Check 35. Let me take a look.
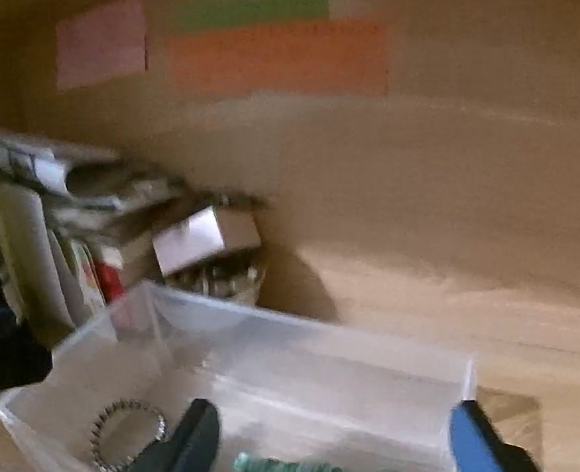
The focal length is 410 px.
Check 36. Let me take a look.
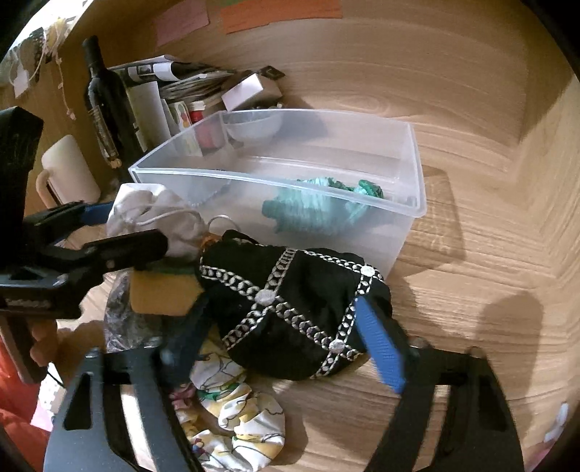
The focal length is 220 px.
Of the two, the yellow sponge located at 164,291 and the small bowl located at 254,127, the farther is the small bowl.
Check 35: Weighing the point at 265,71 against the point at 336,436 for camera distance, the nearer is the point at 336,436.
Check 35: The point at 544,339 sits 0.317 meters from the camera.
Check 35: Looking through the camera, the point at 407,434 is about 0.249 meters away.
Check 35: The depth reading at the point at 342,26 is 0.297 meters.
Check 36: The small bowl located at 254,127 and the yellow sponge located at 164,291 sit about 0.238 meters from each other.
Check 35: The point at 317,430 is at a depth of 0.259 meters.
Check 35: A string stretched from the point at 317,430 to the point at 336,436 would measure 0.014 meters.
